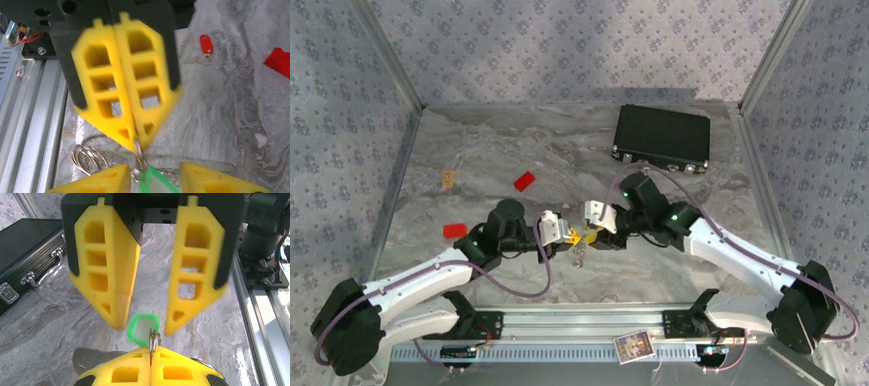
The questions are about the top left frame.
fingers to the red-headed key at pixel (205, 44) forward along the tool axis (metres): 0.301
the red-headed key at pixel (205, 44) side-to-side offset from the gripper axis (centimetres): right 9.9
